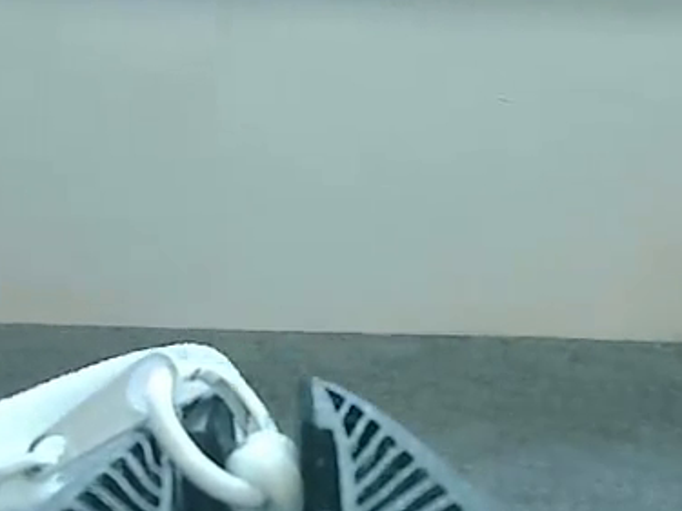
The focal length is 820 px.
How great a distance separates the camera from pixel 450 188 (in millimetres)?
530

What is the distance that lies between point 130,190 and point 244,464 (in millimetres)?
419

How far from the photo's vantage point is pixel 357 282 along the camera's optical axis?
1.809ft

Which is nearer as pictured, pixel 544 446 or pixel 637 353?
pixel 544 446

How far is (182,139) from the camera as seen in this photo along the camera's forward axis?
1.643ft

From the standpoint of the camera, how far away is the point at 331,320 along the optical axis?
56.1cm

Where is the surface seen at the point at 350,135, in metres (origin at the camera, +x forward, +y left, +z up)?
(0.509, -0.006, 0.075)

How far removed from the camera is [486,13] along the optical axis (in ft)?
1.594

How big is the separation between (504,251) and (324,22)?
194mm

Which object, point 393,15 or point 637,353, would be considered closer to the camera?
point 393,15

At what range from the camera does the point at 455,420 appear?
0.473 m

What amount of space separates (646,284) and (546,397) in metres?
0.133

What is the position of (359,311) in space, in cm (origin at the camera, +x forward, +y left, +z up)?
(56.0, -1.2, -3.9)

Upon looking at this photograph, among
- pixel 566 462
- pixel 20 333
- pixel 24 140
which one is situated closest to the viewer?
pixel 566 462

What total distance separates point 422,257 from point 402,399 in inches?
4.06

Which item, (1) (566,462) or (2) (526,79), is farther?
(2) (526,79)

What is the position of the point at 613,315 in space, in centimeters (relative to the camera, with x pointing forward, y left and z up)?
(58.1, -19.1, -4.2)

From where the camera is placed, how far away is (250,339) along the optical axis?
553 mm

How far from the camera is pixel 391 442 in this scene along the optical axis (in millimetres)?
111

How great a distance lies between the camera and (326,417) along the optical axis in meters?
0.118

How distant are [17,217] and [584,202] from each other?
365 mm

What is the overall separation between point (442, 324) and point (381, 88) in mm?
171

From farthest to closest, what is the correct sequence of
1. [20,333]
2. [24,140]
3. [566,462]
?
[20,333], [24,140], [566,462]
